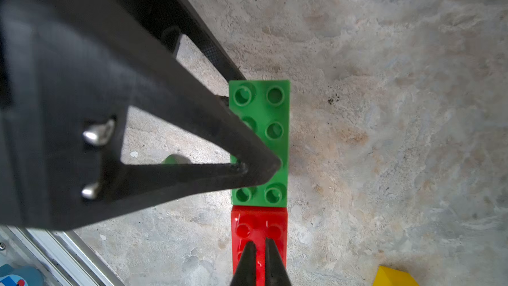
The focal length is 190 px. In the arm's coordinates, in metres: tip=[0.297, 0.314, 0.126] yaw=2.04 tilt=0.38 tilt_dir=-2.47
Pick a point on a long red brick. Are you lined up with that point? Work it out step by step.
Long red brick: pixel (258, 221)
Where the gripper would land: (260, 236)
Offset right in the picture ≈ -0.002 m
Offset up in the picture ≈ 0.008 m
Picture right, in the arm's axes = (cos(yaw), sin(yaw)) = (cos(2.04), sin(2.04)) = (-0.452, 0.892)
Picture up, in the arm's axes = (-sin(yaw), cos(yaw)) = (-0.892, -0.452)
Move = offset right × picture right + offset up × picture up = -0.002 × (-0.452, 0.892) + 0.008 × (-0.892, -0.452) = (-0.006, -0.005) m
Goal = tip + move = (0.297, 0.314) + (-0.006, -0.005) = (0.291, 0.309) m
Distance to move = √((-0.006)² + (-0.005)²) = 0.008 m
Lined up (within 0.02 m)? 0.008 < 0.02, so yes
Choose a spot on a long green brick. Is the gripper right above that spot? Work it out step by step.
Long green brick: pixel (276, 112)
Where the gripper would land: (260, 236)
Offset right in the picture ≈ 0.008 m
Offset up in the picture ≈ 0.063 m
Picture right, in the arm's axes = (cos(yaw), sin(yaw)) = (cos(2.04), sin(2.04)) = (-0.452, 0.892)
Picture up, in the arm's axes = (-sin(yaw), cos(yaw)) = (-0.892, -0.452)
Move = offset right × picture right + offset up × picture up = 0.008 × (-0.452, 0.892) + 0.063 × (-0.892, -0.452) = (-0.060, -0.021) m
Goal = tip + move = (0.297, 0.314) + (-0.060, -0.021) = (0.237, 0.293) m
Distance to move = √((-0.060)² + (-0.021)²) = 0.064 m
Lined up (within 0.02 m)? 0.064 ≥ 0.02, so no
